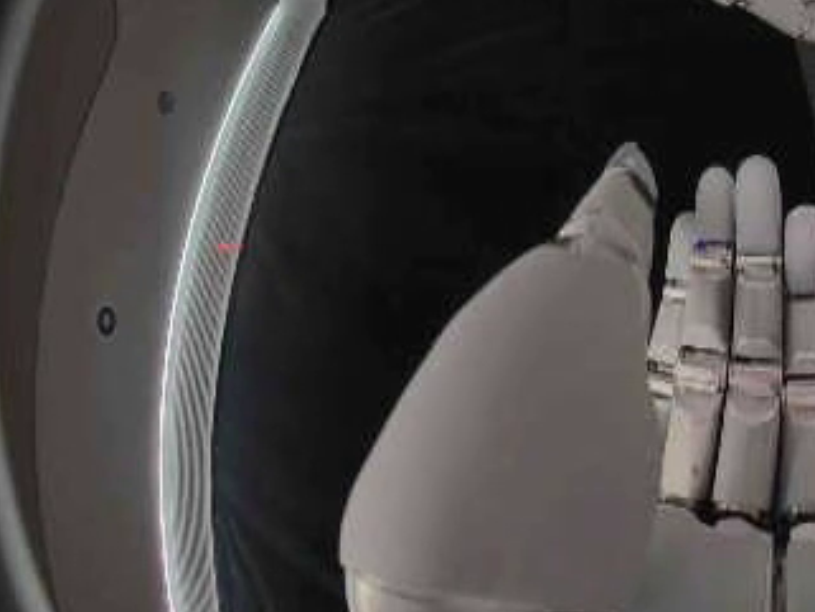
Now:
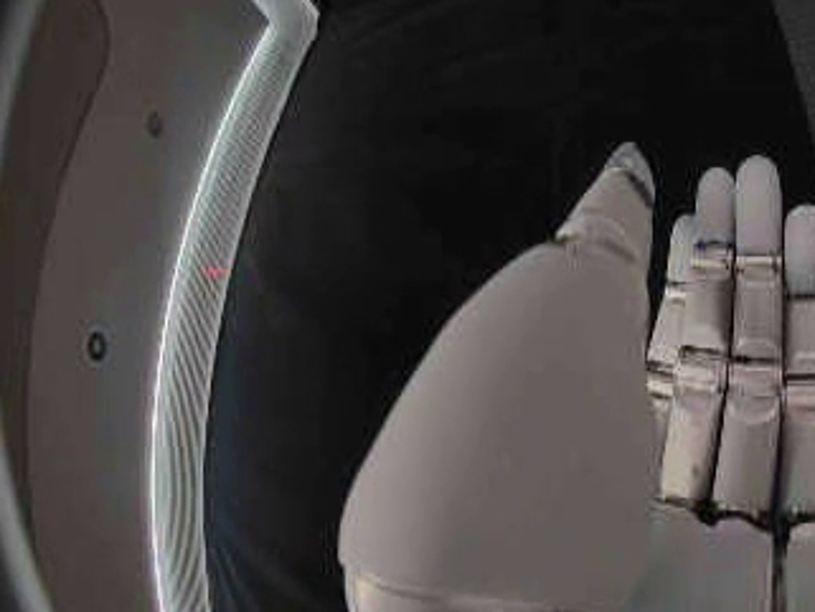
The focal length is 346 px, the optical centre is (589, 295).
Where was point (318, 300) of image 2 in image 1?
[328, 275]
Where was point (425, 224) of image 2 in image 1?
[434, 201]
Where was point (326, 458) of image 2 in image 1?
[334, 429]
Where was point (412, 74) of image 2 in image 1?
[422, 54]
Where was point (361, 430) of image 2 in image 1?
[370, 402]
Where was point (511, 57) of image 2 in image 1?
[521, 38]
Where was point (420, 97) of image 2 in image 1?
[430, 76]
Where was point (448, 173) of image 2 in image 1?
[457, 152]
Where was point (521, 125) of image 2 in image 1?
[530, 105]
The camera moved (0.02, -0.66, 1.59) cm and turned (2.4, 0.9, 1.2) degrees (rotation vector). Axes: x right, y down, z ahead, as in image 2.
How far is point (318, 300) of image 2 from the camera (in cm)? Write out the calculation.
Match in image 1: (328, 275)
Lens distortion: too large to triangulate
Depth by eye ~ 72.1 cm
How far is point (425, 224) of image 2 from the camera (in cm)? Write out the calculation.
Match in image 1: (434, 201)
Lens distortion: too large to triangulate
Depth by eye ~ 72.0 cm
